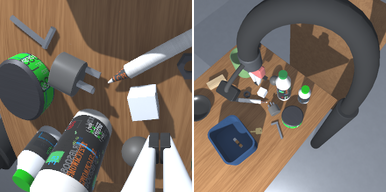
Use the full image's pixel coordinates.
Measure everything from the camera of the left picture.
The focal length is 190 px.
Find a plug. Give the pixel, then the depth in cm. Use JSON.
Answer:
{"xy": [70, 74], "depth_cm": 19.4}

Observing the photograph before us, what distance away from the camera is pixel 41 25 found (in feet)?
0.718

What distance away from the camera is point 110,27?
0.194 meters

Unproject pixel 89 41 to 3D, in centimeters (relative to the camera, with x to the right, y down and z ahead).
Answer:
(-0.9, -6.1, 20.8)

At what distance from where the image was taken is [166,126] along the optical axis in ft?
0.746

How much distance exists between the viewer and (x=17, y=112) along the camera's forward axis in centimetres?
24.8

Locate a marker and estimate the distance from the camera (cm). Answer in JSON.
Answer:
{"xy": [166, 51], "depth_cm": 17.0}

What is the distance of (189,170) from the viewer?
0.253m

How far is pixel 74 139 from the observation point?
0.196 m

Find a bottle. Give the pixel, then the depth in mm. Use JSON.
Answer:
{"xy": [66, 182], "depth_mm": 150}

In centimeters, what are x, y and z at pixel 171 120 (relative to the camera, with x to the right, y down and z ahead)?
(9.3, 3.2, 22.1)

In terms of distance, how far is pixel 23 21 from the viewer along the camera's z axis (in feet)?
0.739

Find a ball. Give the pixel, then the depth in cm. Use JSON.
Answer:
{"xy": [132, 149], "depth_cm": 21.7}

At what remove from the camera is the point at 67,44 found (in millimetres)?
218

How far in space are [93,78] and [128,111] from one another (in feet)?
0.197

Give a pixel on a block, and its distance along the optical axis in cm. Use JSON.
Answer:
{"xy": [143, 102], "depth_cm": 18.9}
